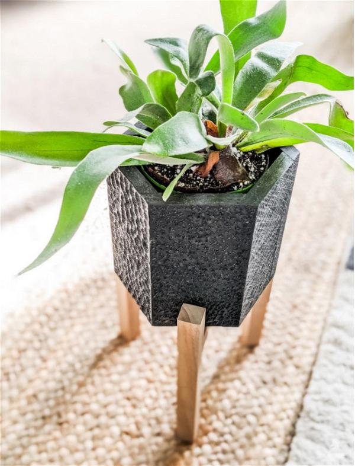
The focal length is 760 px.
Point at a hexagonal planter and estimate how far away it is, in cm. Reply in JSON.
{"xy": [200, 243], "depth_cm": 73.1}
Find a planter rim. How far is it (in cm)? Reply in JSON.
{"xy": [216, 197], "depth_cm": 71.2}
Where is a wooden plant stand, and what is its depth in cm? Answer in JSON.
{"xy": [189, 350], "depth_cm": 80.6}
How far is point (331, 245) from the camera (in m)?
1.19
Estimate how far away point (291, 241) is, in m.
1.20
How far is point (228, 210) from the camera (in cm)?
70.6
